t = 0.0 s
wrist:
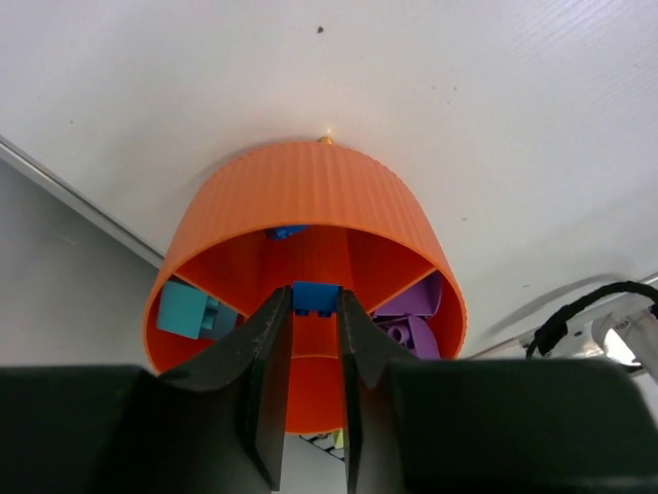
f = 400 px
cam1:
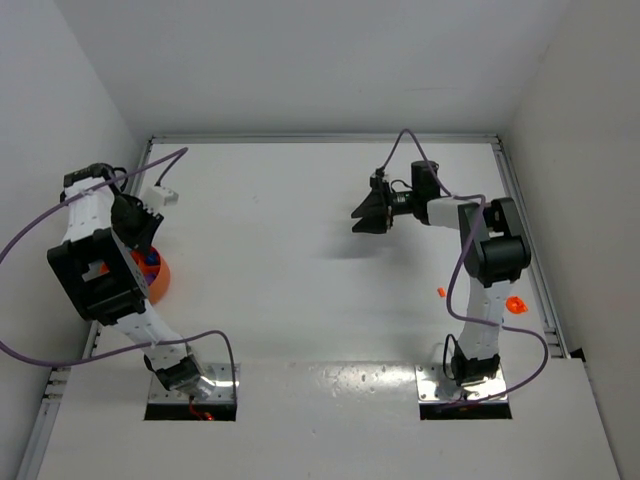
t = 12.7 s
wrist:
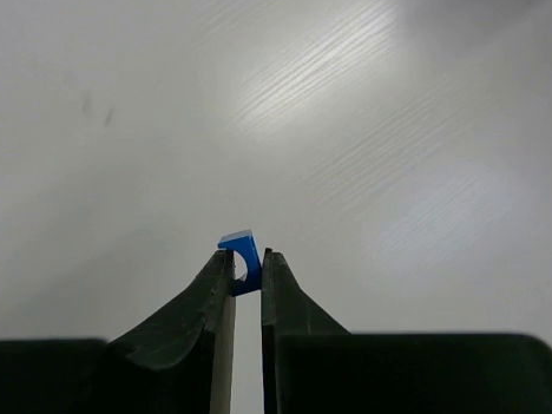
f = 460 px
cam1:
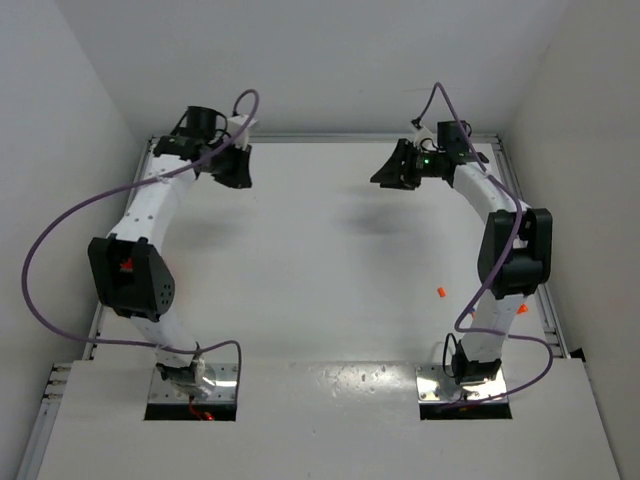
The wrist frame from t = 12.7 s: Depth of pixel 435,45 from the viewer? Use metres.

~0.354 m

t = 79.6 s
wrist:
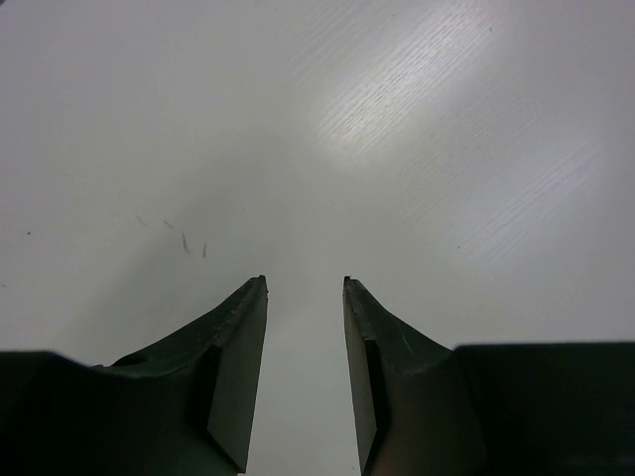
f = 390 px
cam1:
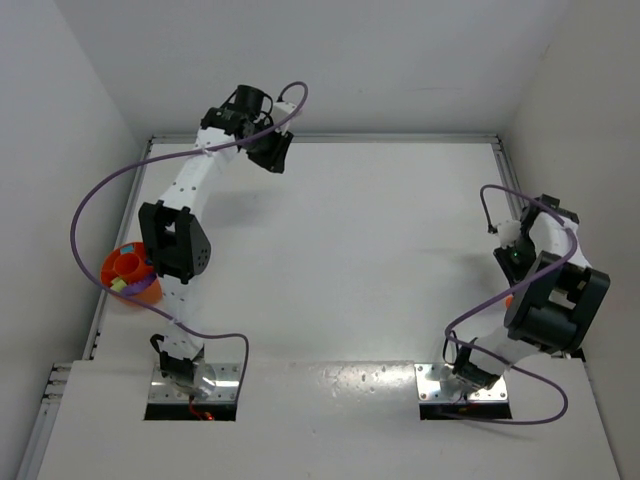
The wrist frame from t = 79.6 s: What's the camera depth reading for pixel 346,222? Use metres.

~0.329 m

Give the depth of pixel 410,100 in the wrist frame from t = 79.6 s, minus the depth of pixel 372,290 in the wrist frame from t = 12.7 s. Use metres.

-0.061 m

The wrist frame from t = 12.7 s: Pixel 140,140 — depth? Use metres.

~0.326 m

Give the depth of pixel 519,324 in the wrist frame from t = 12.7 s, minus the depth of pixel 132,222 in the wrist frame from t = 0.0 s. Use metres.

0.151 m

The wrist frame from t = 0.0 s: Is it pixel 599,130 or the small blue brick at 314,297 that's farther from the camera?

pixel 599,130

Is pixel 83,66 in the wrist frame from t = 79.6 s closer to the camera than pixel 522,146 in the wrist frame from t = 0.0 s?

nope

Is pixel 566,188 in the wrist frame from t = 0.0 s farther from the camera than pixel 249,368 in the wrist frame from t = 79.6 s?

yep

